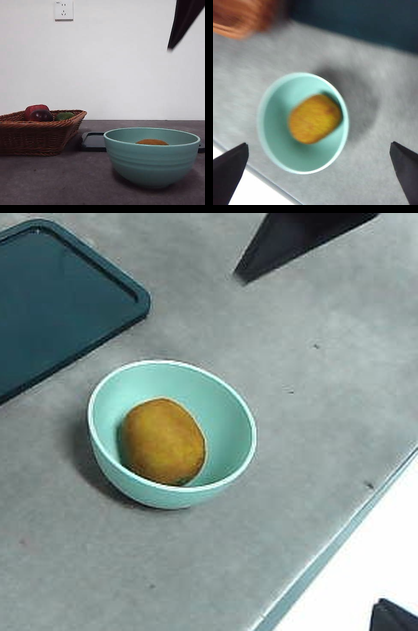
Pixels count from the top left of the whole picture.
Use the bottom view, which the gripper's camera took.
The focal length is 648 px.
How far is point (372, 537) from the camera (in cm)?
49.0
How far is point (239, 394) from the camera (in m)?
0.562
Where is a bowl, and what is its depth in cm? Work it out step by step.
Location: (226, 431)
Opposite edges: (90, 434), (255, 434)
Span in the image = 255 - 90 = 165 px
Real span ~ 11.8 cm
Depth = focal length * real span / span in the image = 648 * 11.8 / 165 = 46.3 cm
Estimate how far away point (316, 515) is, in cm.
49.3
